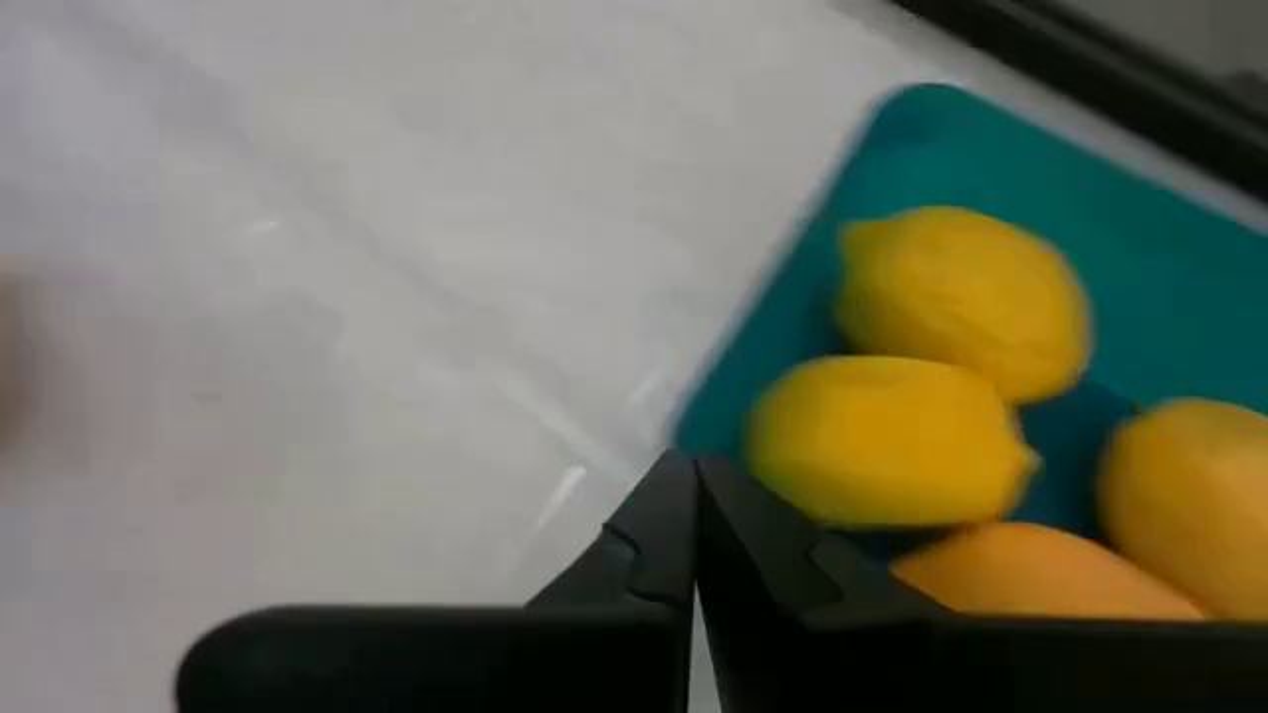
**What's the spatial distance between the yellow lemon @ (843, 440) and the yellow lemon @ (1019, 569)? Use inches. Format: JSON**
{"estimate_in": 2}

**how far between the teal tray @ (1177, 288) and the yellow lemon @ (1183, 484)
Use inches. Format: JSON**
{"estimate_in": 4}

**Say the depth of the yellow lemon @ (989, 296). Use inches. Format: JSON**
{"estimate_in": 6}

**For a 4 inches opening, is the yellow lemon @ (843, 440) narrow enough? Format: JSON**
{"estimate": true}

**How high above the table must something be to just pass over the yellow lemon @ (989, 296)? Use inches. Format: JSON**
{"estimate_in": 2}

